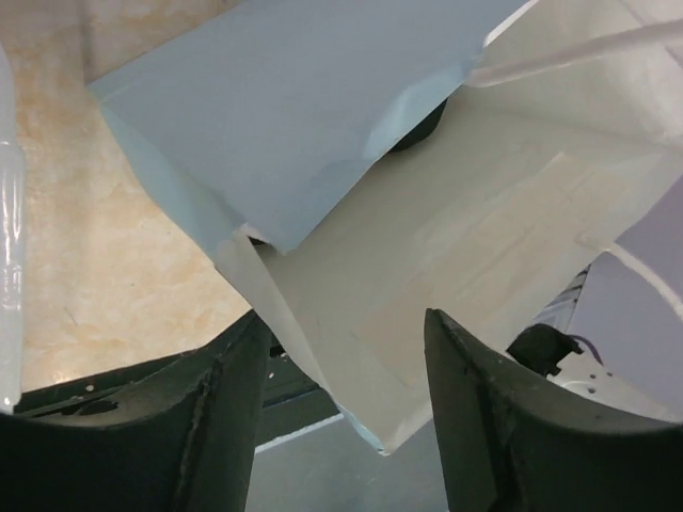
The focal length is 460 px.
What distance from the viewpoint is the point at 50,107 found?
0.29 m

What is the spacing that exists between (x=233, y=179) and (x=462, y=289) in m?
0.13

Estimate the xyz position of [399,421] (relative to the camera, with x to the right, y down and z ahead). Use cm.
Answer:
(2.3, 6.6, 18.4)

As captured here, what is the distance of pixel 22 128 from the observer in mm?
290

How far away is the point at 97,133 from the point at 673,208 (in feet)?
2.59

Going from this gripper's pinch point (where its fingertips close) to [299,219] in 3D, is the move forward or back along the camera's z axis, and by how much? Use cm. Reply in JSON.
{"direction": "back", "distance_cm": 2.8}

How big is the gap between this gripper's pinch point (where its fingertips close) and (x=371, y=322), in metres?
0.08

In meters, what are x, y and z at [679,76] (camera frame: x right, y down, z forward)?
(0.153, -0.081, 0.205)

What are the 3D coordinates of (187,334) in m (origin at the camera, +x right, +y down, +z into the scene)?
(-0.140, 0.071, 0.419)

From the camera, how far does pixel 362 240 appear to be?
0.27 meters

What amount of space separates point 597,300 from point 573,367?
1.205ft

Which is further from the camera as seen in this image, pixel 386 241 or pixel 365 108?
pixel 386 241

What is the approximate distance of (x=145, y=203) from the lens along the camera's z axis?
1.148 feet

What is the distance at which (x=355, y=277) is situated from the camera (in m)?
0.25

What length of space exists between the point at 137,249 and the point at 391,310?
0.23m

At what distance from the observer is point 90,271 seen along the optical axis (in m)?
0.35

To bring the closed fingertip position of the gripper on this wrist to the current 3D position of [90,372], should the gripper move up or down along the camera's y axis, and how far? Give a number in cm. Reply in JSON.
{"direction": "down", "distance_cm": 7.7}

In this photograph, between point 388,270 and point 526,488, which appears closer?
point 526,488

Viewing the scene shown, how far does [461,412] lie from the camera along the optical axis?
0.327 ft

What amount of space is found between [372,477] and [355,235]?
1.789ft

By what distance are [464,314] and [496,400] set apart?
0.14m

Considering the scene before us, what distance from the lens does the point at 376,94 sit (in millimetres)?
140

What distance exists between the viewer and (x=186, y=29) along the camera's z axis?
31.8 centimetres

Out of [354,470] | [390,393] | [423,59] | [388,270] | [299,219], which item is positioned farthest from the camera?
[354,470]

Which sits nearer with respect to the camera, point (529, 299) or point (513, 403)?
point (513, 403)

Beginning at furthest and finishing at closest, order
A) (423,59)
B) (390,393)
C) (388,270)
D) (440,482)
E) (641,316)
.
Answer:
(440,482) > (641,316) > (388,270) > (390,393) > (423,59)

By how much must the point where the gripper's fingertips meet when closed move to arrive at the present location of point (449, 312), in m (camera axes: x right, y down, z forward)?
(0.049, 0.007, 0.067)
